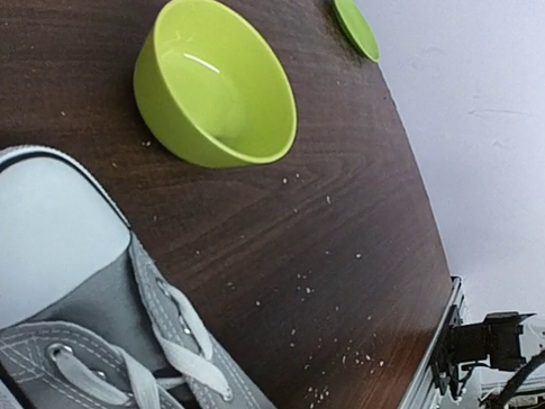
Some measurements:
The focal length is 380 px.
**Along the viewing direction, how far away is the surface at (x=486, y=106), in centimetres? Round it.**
62 cm

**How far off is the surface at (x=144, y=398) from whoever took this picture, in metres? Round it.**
0.11 m

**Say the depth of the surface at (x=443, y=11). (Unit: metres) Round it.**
0.62 m

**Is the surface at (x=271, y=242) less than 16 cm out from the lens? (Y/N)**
N

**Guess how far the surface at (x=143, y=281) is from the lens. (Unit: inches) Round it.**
5 in

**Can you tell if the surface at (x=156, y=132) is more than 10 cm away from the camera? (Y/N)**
Y

